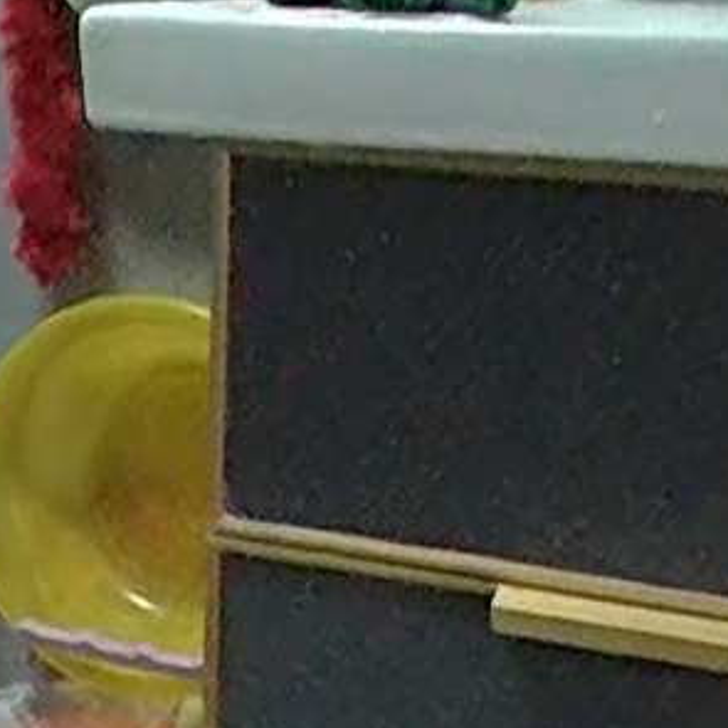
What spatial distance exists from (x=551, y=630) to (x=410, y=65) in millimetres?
209

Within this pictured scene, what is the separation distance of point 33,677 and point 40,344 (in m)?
0.253

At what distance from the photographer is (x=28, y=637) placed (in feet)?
3.199

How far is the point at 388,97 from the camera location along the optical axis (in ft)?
1.517

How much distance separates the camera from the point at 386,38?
0.443m

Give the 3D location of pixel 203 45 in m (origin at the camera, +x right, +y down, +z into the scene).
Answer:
(-0.055, -0.107, 0.474)

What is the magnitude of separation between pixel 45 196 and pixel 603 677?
60.6 cm

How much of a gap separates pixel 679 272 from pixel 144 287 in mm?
580

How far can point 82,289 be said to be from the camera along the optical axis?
3.341 feet

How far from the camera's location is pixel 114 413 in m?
1.018

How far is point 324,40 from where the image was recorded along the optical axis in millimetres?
455

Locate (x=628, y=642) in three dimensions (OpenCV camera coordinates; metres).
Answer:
(0.096, 0.102, 0.507)

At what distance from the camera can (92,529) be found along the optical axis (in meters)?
1.042

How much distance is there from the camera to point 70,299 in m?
1.027

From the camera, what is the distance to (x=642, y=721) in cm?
53.8

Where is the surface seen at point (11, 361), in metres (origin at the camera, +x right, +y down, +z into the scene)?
(-0.262, -0.002, 1.011)

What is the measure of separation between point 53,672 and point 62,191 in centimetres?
35.7

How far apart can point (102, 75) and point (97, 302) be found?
49.7 cm
